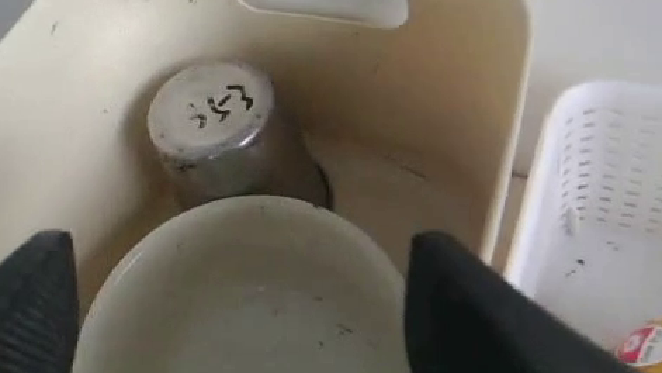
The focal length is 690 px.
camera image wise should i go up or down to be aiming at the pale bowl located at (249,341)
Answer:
down
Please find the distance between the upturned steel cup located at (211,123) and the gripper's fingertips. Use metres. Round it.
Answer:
0.17
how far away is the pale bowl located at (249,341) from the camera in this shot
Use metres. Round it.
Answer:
0.30
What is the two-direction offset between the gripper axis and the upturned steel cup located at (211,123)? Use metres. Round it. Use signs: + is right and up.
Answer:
-0.01, -0.04
